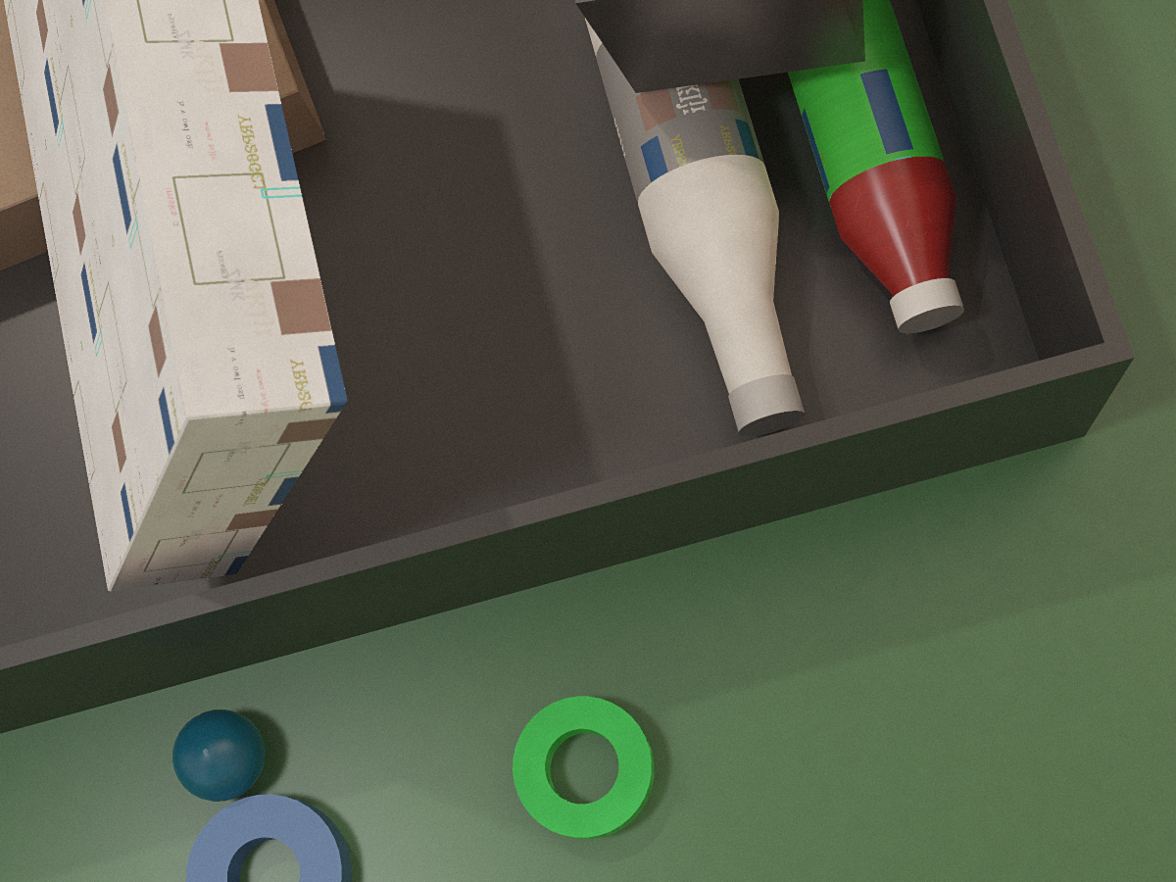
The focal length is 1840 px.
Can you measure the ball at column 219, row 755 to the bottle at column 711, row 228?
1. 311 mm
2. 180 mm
1
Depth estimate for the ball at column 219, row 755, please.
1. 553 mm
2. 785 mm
2
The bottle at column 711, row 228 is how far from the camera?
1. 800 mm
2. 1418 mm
1
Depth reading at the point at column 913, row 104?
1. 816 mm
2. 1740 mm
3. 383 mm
1
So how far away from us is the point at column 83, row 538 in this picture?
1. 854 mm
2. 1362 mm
1
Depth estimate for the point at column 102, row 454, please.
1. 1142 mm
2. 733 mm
2
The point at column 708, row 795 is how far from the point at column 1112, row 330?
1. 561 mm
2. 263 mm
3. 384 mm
2
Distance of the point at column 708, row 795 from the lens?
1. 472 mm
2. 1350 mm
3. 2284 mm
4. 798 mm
4
